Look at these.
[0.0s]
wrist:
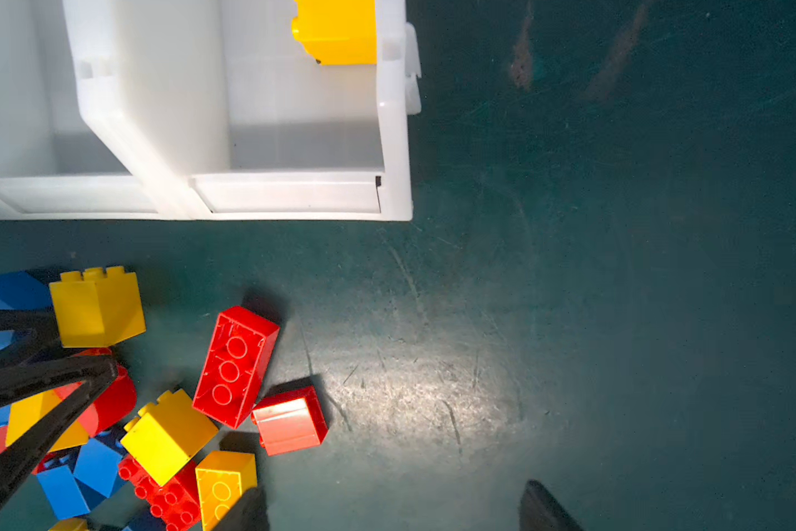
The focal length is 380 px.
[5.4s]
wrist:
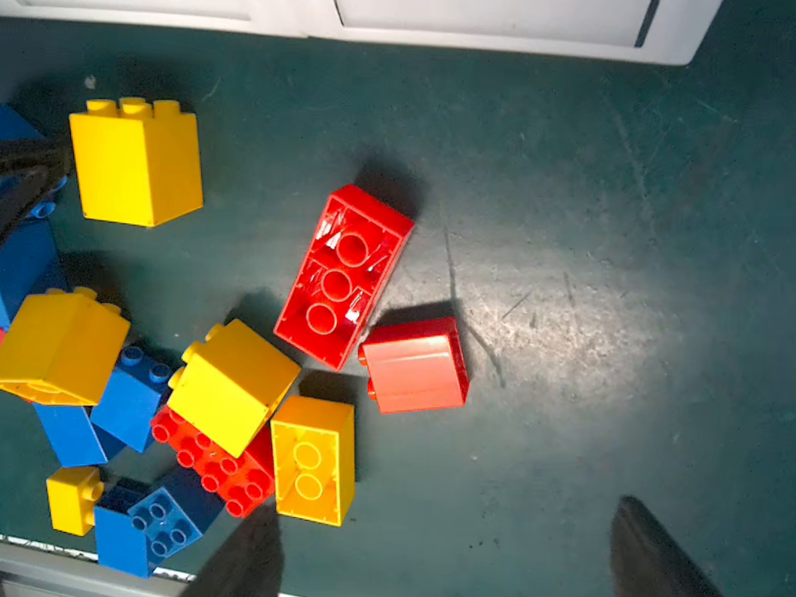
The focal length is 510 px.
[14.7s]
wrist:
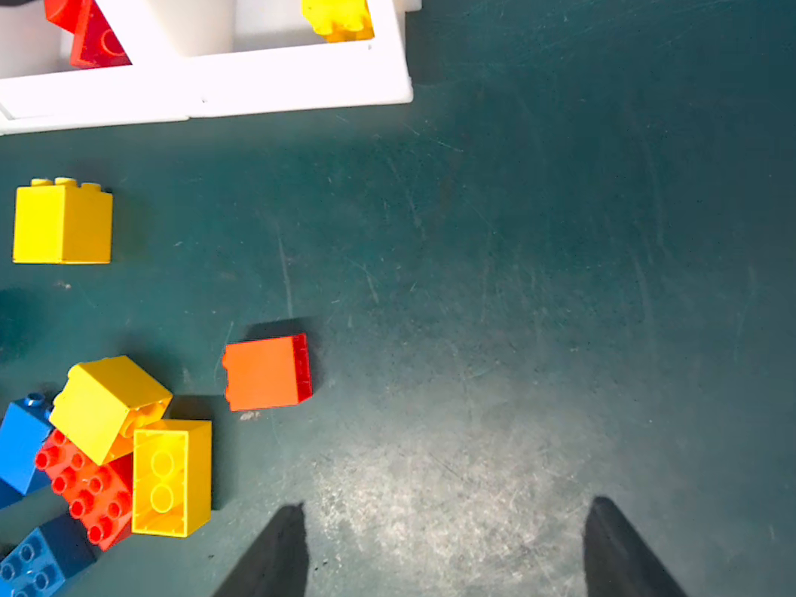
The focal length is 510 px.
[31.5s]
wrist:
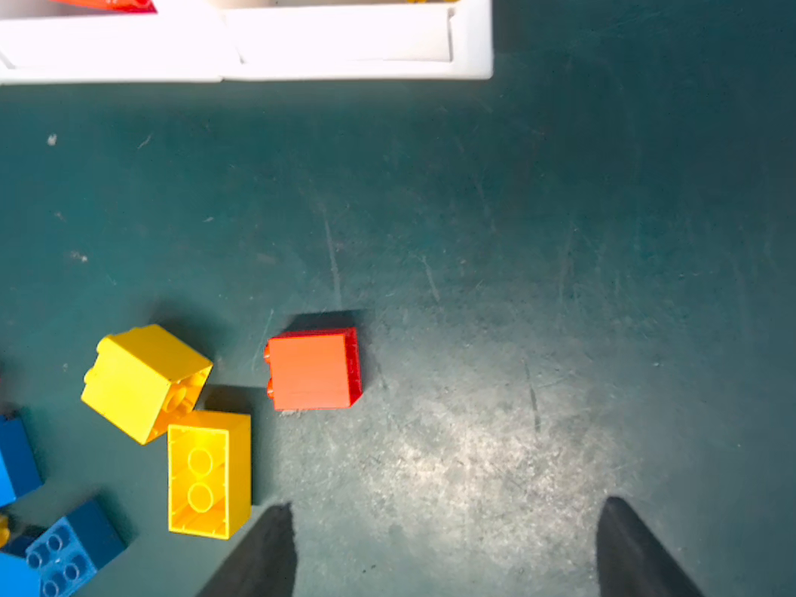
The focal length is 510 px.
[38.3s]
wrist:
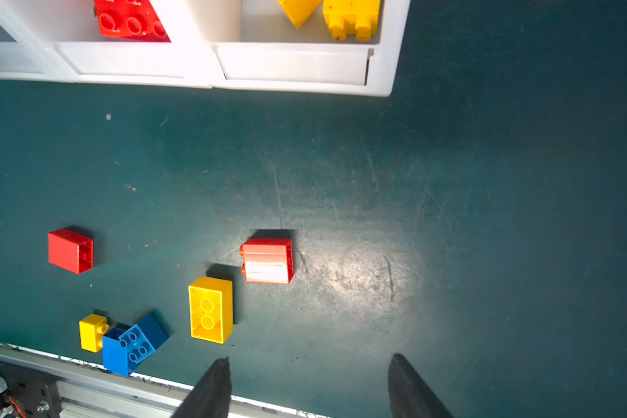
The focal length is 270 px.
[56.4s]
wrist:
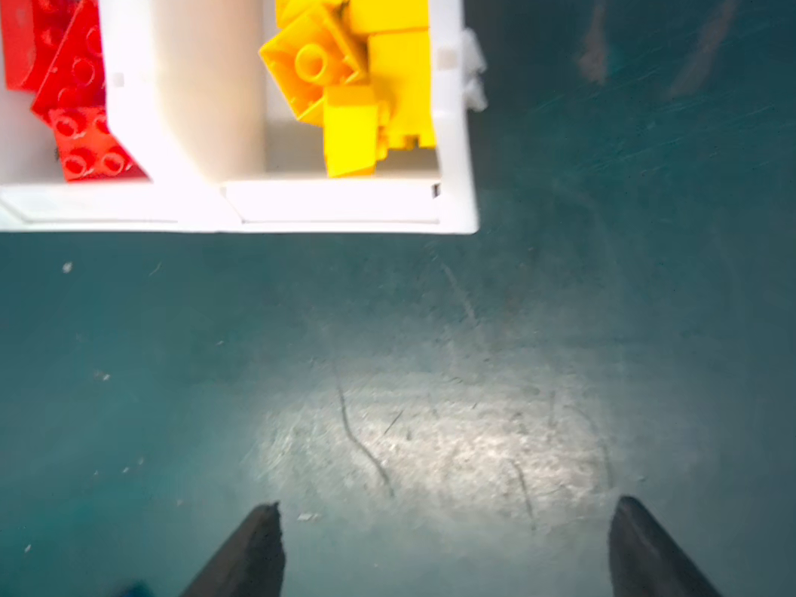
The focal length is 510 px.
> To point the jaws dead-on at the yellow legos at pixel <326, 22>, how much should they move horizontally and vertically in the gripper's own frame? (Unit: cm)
I'd say 4.0 centimeters left and 7.1 centimeters up.
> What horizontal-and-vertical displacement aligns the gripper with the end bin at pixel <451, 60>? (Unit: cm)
0.8 centimeters right and 6.4 centimeters up to line up with the end bin at pixel <451, 60>.
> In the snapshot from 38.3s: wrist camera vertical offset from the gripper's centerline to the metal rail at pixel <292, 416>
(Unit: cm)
Move 19.6 centimeters down.
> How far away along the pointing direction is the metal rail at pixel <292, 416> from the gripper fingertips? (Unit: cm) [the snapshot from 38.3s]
About 9.7 centimeters.
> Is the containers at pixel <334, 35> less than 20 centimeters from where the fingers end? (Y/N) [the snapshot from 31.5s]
Y
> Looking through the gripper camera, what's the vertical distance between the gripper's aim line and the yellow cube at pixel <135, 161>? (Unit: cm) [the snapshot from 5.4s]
Approximately 2.8 centimeters up.
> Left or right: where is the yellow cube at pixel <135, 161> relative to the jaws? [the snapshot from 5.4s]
Going by the photo, left.
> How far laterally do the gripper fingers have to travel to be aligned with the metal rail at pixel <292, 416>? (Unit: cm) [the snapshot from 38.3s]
Looks like 0.8 centimeters left.
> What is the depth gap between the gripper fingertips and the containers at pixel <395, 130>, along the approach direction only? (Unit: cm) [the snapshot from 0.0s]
I'd say 9.3 centimeters.
